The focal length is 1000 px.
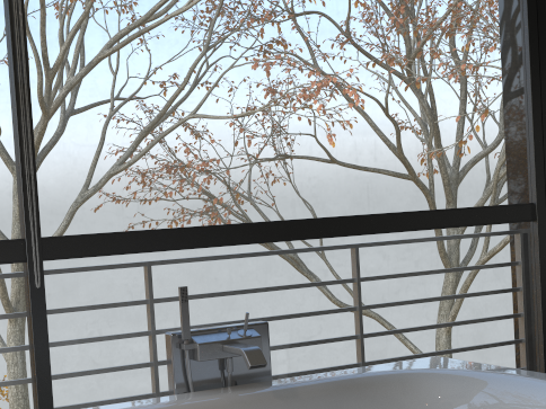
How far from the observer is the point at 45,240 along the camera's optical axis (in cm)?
387

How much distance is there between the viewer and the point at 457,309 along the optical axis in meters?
19.6

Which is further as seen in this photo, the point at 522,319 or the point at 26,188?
the point at 522,319

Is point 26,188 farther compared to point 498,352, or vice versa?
point 498,352

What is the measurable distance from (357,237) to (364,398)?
2.70 meters

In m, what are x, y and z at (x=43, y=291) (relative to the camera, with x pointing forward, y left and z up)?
(3.84, 0.89, -0.34)

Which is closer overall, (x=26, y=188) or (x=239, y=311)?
(x=26, y=188)

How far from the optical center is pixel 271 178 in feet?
19.9

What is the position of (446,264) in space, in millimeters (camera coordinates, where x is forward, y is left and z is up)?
(19541, -3340, -1167)

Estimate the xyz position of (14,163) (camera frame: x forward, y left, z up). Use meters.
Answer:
(16.80, 4.39, 0.69)

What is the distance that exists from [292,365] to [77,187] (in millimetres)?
1639

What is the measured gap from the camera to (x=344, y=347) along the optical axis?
241 inches

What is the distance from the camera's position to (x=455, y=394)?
3.58 metres

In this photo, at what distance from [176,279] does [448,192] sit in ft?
49.4

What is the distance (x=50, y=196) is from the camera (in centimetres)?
547

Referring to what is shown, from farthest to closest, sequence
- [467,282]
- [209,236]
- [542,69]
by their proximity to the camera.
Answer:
1. [467,282]
2. [542,69]
3. [209,236]

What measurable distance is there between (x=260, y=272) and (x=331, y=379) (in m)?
2.26

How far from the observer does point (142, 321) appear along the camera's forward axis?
5.45 m

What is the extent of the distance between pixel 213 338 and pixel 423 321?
10.6 feet

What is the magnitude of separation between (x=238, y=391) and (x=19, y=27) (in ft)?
5.33

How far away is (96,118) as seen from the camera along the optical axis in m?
5.62

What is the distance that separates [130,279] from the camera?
552cm

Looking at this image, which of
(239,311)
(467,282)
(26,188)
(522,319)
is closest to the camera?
(26,188)
